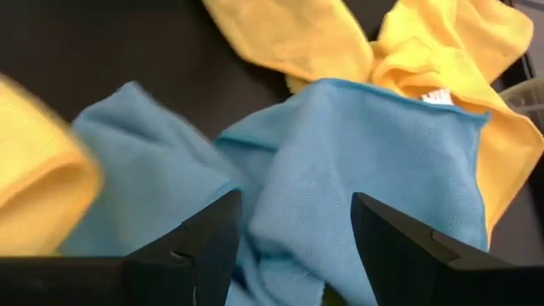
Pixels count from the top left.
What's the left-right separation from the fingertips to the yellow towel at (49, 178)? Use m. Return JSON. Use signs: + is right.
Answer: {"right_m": -0.095}
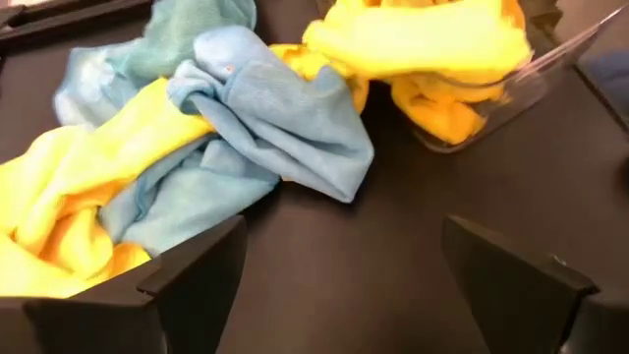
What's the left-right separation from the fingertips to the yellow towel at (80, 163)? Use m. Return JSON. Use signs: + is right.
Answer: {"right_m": -0.211}
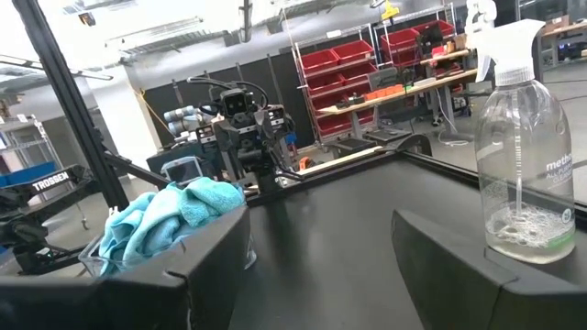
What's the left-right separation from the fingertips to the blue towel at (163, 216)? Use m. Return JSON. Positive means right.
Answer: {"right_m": -0.204}
